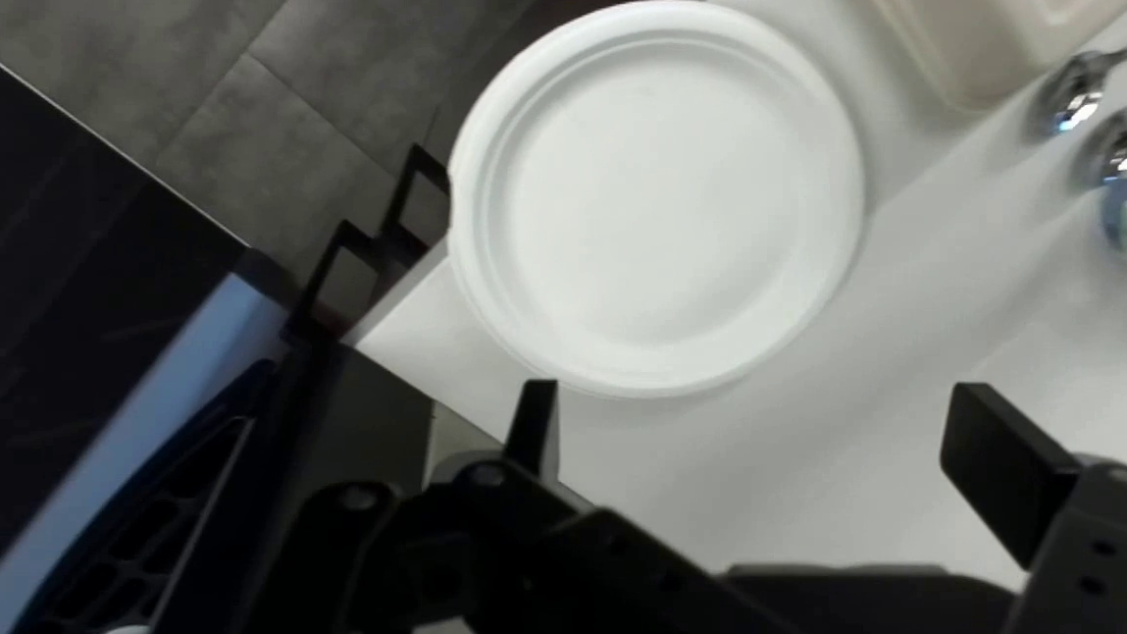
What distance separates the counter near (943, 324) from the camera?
46.2 cm
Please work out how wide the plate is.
21.1 cm
